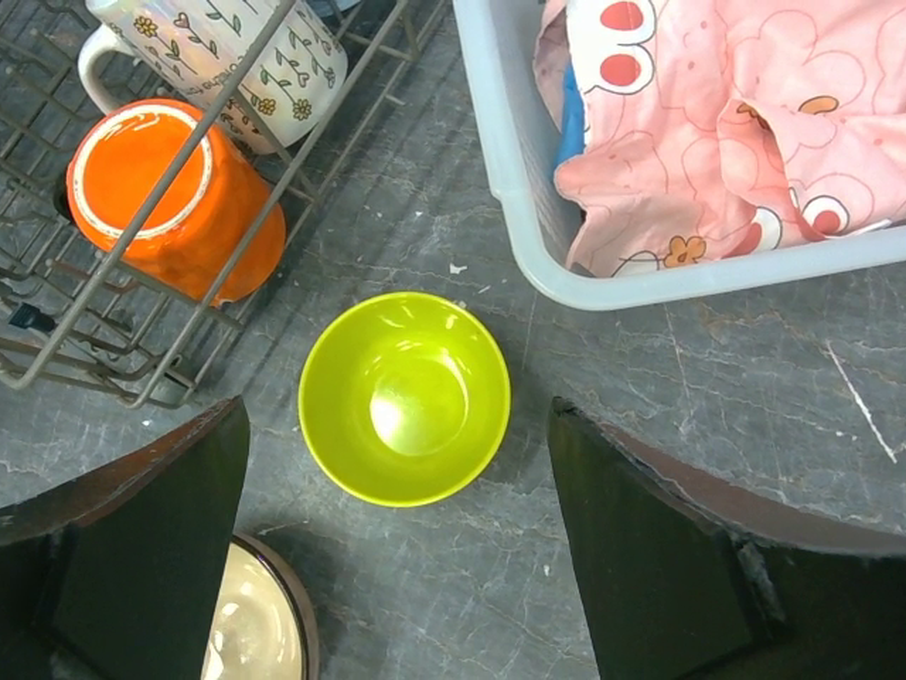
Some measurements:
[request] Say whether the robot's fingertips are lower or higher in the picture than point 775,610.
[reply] Higher.
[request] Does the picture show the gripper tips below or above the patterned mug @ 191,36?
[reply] Below.
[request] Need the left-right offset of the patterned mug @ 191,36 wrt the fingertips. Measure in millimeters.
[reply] Left by 105 mm.
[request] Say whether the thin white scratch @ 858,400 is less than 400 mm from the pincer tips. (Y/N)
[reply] Y.
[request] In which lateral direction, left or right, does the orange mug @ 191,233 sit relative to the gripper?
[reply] Left.
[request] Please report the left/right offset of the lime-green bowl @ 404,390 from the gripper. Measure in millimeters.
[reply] Right by 2 mm.
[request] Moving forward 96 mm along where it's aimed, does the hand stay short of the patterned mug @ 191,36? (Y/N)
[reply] Y.
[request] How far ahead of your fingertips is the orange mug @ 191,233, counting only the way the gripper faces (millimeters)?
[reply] 138 mm.
